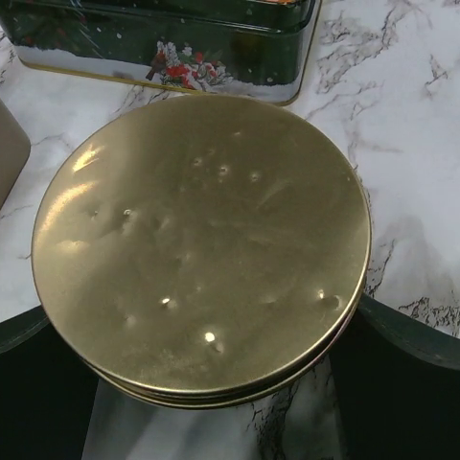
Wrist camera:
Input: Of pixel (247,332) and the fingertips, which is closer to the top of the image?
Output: The fingertips
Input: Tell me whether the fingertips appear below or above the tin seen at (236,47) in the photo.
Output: Below
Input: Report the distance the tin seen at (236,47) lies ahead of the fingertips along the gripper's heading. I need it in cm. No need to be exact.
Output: About 10 cm
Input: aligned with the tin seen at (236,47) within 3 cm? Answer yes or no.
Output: No
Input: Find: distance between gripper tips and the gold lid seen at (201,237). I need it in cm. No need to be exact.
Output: About 6 cm
